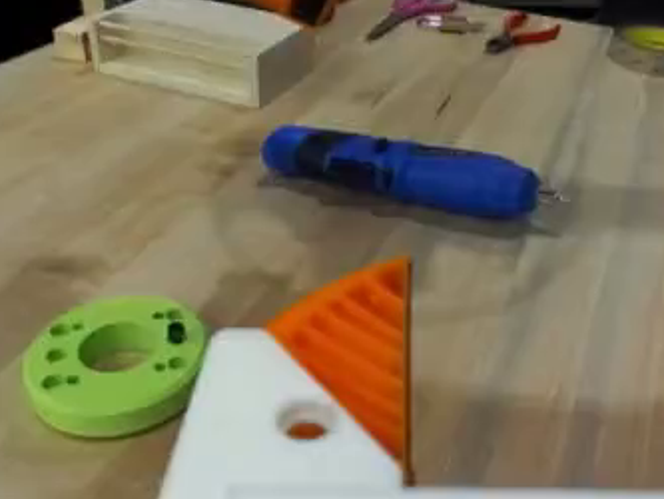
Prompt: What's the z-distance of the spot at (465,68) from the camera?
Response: 76.3 centimeters

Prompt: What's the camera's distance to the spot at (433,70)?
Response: 75.5 centimeters

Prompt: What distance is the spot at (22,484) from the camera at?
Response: 33.8 centimeters

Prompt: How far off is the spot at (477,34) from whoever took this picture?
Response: 85.8 centimeters

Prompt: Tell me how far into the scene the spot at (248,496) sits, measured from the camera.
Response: 12.6 centimeters

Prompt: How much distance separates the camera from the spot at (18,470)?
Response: 34.4 centimeters

